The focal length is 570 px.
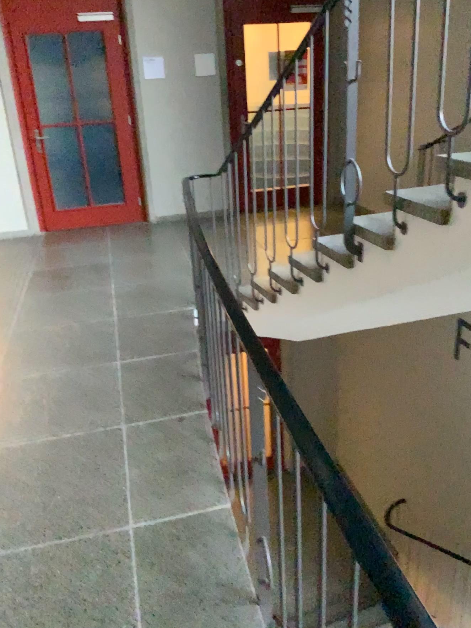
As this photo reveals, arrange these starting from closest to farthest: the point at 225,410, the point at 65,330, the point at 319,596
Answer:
1. the point at 319,596
2. the point at 225,410
3. the point at 65,330

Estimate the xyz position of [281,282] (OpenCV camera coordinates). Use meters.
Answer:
(0.27, -0.18, 3.26)

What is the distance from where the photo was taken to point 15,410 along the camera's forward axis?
294 centimetres

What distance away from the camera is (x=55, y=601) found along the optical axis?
72.6 inches

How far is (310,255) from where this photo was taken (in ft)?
9.32

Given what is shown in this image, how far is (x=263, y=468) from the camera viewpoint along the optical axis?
1646 millimetres

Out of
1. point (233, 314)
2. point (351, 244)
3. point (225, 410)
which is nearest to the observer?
point (233, 314)

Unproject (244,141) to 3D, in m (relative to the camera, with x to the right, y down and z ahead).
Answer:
(0.05, -0.99, 3.21)

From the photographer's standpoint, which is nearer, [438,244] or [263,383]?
[263,383]

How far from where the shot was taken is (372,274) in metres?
2.34

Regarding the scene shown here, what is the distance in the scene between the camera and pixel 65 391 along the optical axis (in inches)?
122

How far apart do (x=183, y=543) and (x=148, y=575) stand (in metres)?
0.17

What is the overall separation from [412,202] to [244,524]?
4.12ft

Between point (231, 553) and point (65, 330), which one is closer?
point (231, 553)

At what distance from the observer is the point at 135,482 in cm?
237

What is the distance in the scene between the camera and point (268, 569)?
172cm

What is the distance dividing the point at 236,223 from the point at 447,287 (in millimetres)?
1831

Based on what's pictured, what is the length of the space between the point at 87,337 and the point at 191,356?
29.8 inches

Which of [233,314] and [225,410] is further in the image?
[225,410]

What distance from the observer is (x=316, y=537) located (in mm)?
1282

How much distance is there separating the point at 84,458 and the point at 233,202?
1796 millimetres

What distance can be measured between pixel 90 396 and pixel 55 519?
2.99 ft

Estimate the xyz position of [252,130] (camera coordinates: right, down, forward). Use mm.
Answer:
(94, -1016, 3113)
